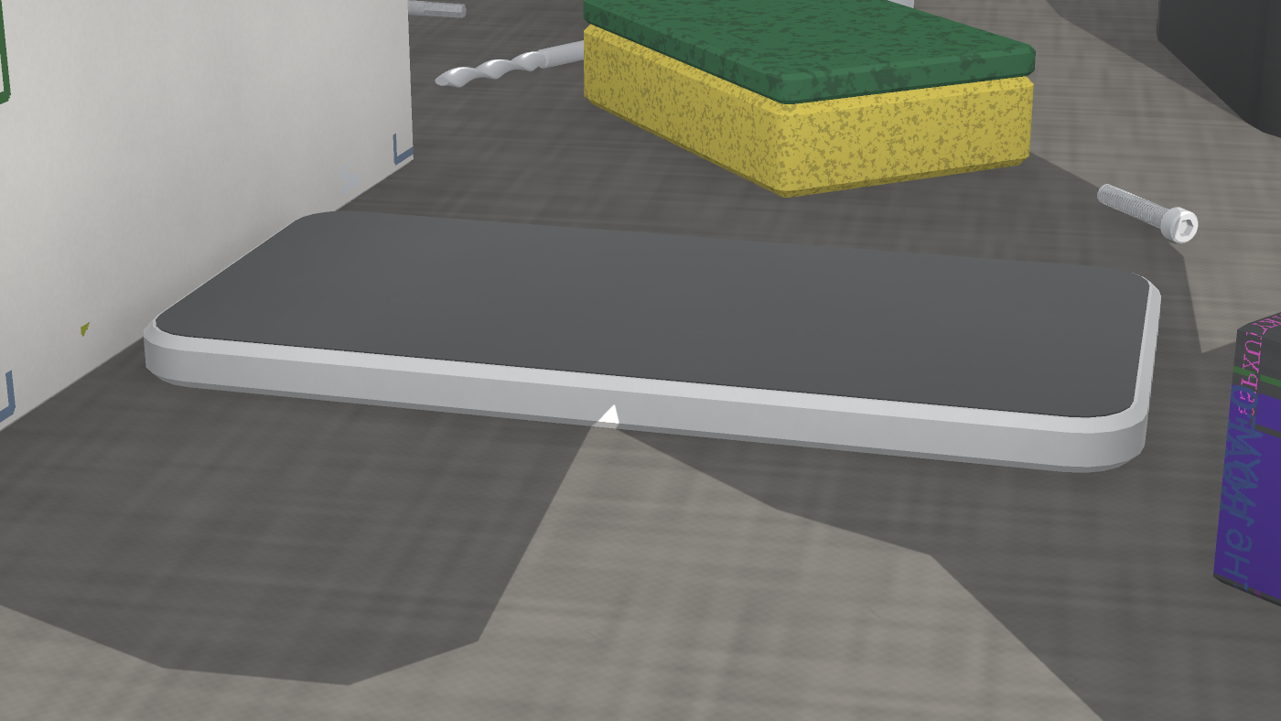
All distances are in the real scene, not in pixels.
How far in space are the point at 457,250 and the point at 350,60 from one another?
68 millimetres

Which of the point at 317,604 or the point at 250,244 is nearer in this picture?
the point at 317,604

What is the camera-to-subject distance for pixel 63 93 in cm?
32.5

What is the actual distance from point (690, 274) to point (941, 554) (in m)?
0.10

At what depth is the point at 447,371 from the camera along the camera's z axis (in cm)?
32.2

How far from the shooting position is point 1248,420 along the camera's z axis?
0.26 m

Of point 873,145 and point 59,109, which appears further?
point 873,145

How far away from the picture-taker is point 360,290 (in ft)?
1.16

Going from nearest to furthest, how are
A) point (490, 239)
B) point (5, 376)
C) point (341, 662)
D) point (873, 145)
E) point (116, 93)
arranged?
point (341, 662)
point (5, 376)
point (116, 93)
point (490, 239)
point (873, 145)

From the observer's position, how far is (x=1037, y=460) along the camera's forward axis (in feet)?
0.99

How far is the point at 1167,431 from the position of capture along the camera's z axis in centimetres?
31.9

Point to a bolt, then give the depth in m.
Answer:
[1152, 213], 0.410 m

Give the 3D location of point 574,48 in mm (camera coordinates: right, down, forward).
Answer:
(-17, -78, 549)

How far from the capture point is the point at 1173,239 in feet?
1.33

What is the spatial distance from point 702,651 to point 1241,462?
0.227 ft

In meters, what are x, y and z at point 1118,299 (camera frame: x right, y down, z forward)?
(0.076, -0.010, 0.349)

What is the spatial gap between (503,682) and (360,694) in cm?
1.6

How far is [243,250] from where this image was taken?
387 millimetres
